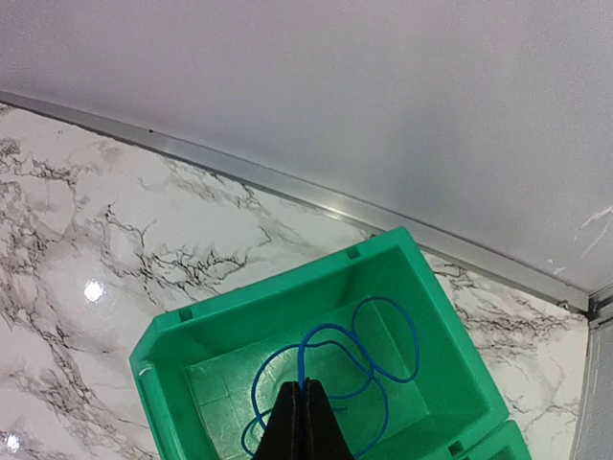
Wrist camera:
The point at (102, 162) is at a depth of 30 centimetres.
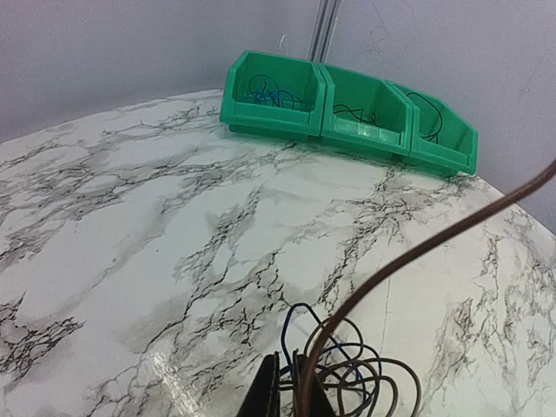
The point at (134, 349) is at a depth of 15 centimetres.
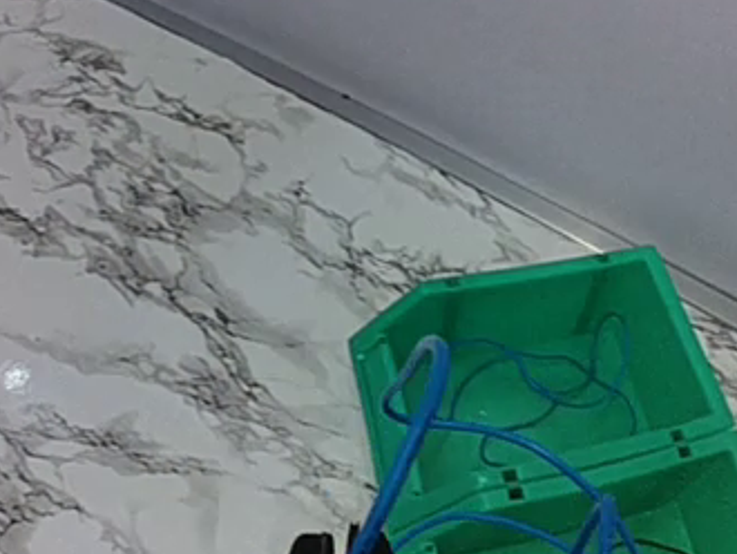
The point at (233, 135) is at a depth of 58 centimetres.
